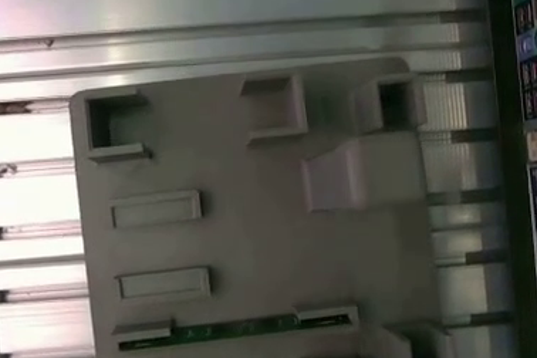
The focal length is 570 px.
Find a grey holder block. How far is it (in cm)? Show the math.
Pixel: (358, 176)
Edge pixels: (357, 138), (368, 208)
Size in the image = sqrt((368 - 357)^2 + (208 - 138)^2) = 71 px
Physical size ≈ 2.7 cm
Depth = focal length * physical size / size in the image = 570 * 2.7 / 71 = 21.7 cm
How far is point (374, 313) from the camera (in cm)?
35.1
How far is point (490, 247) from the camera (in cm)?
36.1
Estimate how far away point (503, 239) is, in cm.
36.1
